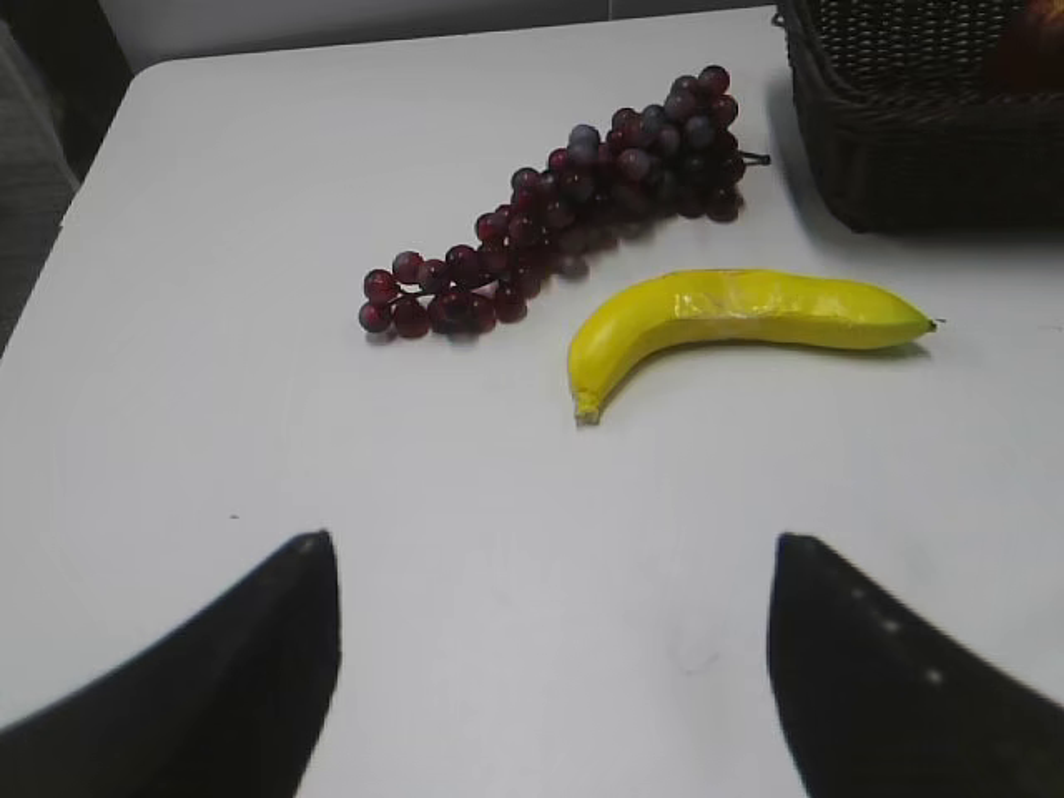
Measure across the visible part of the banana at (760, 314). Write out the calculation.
Physical span ≈ 15.7 cm
Endpoints: (569, 364), (874, 285)
Span in pixels = sqrt((874 - 569)^2 + (364 - 285)^2) = 315 px
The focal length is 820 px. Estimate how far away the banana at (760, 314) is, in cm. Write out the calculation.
Distance = focal length * physical span / span in pixels = 820 * 15.7 / 315 = 40.9 cm
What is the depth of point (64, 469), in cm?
41.1
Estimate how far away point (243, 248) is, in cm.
50.9
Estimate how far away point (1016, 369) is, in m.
0.407
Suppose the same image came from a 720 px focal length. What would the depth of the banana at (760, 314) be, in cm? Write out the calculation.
Distance = focal length * physical span / span in pixels = 720 * 15.7 / 315 = 35.9 cm
